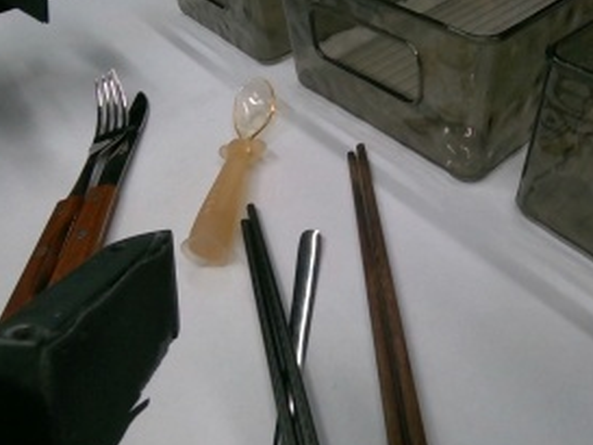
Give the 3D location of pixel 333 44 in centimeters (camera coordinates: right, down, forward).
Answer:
(2.1, -9.9, 25.9)

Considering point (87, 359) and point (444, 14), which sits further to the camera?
point (444, 14)

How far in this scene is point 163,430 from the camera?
0.566 feet

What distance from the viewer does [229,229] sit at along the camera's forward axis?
0.735 ft

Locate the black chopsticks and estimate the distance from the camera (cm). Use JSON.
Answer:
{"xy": [279, 352], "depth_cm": 18.0}

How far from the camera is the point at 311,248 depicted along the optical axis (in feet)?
0.696

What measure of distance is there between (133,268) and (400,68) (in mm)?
262

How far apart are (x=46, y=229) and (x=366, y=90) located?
0.176 m

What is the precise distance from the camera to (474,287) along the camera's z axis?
0.184 meters

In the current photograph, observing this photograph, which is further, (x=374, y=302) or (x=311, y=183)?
(x=311, y=183)

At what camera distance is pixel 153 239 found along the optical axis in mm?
84

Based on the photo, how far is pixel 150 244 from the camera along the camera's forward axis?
82 mm

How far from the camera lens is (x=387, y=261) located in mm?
198

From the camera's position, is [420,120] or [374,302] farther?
[420,120]

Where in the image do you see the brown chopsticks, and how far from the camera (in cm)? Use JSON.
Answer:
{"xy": [383, 311], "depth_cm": 18.4}

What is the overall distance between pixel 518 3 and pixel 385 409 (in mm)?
321

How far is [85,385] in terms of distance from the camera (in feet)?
0.210

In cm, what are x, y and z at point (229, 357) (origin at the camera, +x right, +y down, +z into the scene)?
(-2.5, 5.2, 18.7)

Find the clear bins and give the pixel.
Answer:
[450, 51]

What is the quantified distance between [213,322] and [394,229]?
0.289 feet
